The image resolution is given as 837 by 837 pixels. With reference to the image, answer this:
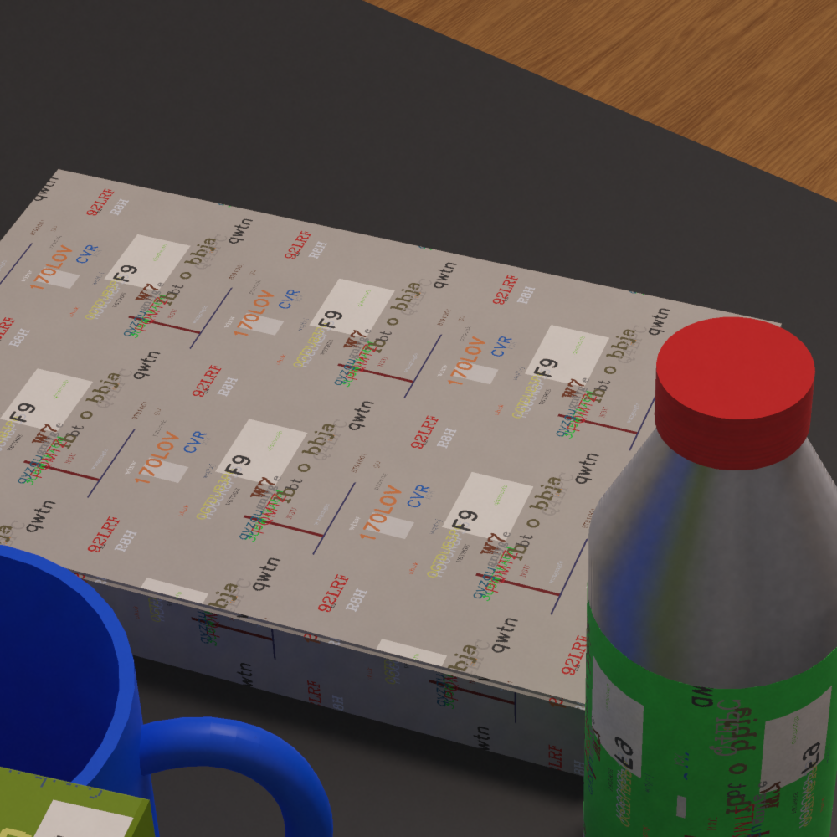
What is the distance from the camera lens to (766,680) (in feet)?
1.72

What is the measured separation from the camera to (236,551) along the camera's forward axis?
2.136ft

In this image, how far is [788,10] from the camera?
2575 mm

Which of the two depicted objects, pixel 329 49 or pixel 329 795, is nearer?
pixel 329 795

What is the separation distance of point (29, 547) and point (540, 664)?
0.13 meters

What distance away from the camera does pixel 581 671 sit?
0.62m

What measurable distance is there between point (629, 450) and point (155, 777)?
14.6cm

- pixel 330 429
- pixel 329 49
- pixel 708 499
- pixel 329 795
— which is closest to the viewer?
pixel 708 499

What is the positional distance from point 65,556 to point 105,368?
71 millimetres

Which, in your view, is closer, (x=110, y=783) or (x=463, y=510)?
(x=110, y=783)

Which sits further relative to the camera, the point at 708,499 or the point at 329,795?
the point at 329,795

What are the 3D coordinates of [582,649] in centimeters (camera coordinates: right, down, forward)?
(3.8, 5.4, 62.3)

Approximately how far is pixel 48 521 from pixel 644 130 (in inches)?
9.94

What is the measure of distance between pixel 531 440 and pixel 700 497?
0.17 m

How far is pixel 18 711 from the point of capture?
58.4cm

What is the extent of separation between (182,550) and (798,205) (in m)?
0.24

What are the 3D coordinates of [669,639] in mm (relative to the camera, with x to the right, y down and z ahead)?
(49, 43, 520)

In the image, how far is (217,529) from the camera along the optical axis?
657mm

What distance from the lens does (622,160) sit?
807mm

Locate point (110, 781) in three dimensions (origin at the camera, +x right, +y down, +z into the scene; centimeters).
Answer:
(-5.9, 7.0, 51.2)

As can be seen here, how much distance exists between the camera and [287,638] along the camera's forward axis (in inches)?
24.91

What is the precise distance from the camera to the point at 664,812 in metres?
0.55

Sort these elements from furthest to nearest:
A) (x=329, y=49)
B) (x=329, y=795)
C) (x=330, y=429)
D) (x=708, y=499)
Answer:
(x=329, y=49)
(x=330, y=429)
(x=329, y=795)
(x=708, y=499)
